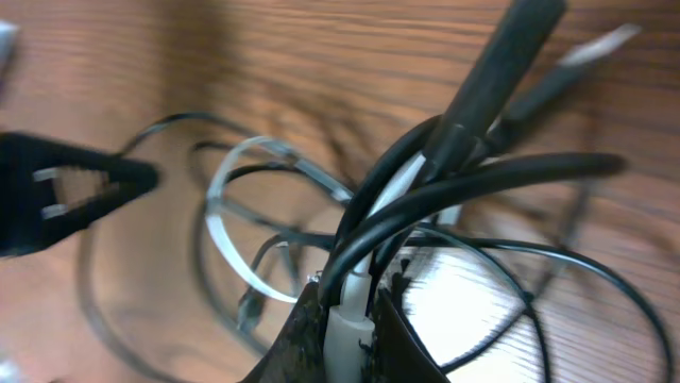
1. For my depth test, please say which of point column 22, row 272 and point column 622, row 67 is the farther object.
point column 22, row 272
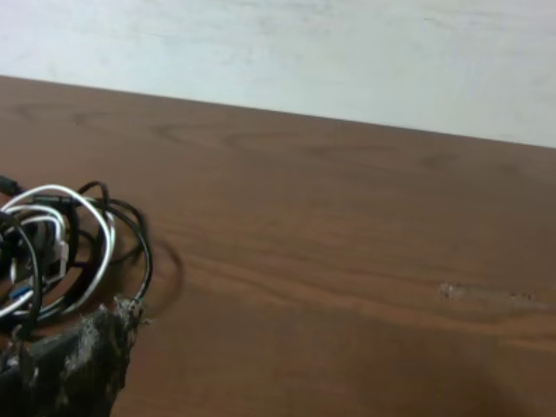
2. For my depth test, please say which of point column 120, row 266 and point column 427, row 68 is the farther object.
point column 427, row 68
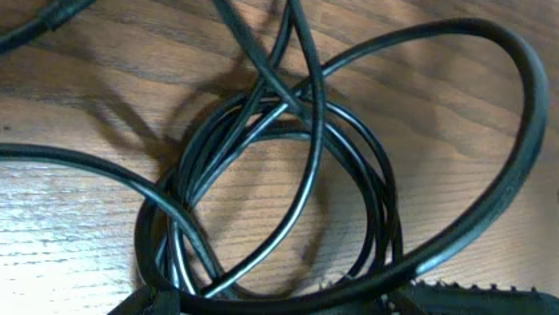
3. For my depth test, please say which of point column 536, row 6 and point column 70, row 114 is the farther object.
point column 536, row 6
